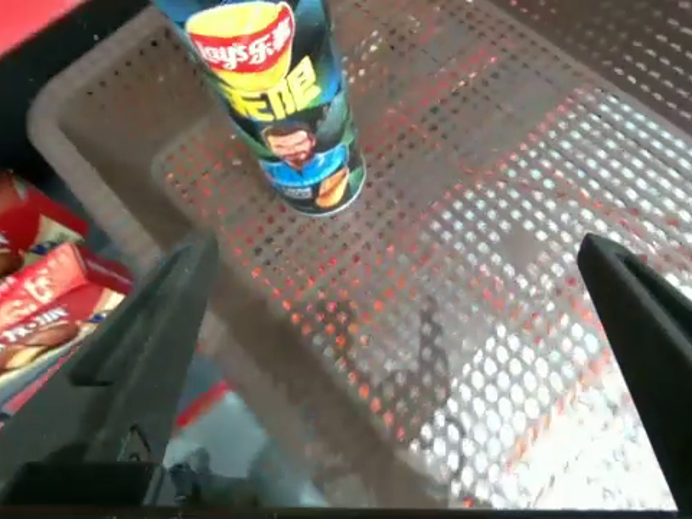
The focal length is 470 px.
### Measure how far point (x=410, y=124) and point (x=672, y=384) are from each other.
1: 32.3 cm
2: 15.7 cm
1

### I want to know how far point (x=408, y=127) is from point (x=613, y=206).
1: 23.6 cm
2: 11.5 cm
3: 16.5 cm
3

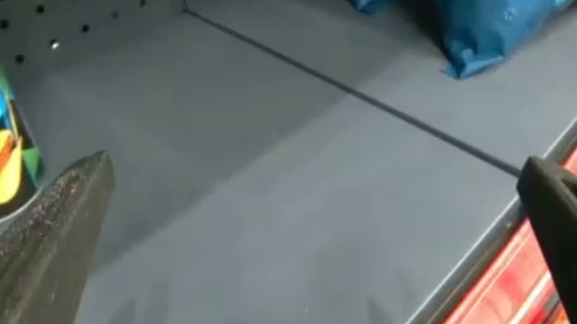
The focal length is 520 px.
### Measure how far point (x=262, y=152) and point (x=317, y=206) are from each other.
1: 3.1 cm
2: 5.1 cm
2

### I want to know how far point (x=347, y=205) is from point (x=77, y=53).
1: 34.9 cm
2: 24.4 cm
2

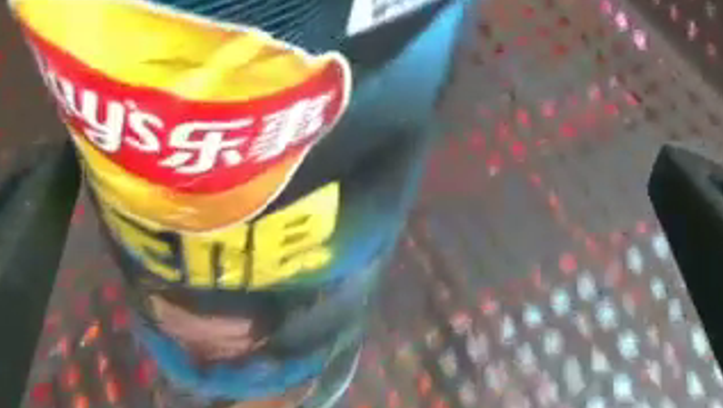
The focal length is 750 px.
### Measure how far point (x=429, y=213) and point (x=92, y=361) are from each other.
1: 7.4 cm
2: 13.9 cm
2

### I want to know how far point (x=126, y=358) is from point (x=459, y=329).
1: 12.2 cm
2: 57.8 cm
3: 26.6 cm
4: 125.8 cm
1

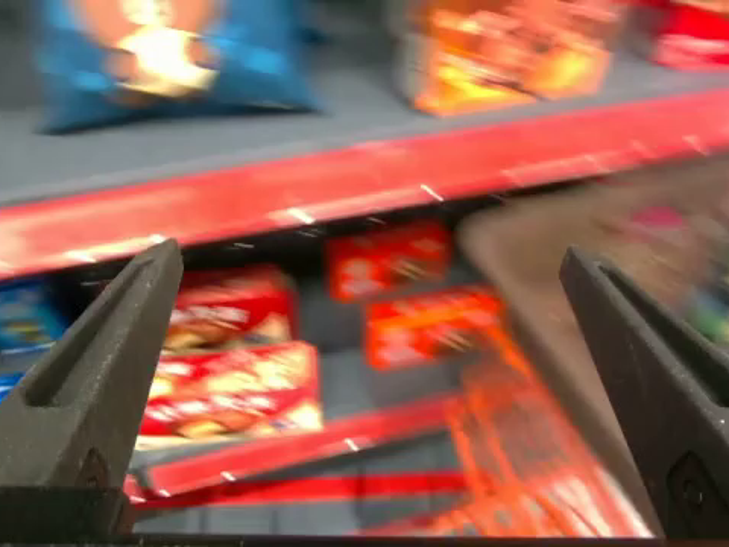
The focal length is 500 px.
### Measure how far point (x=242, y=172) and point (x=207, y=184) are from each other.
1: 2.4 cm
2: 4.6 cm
1

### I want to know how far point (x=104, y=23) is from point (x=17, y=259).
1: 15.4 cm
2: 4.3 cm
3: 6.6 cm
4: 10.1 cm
1

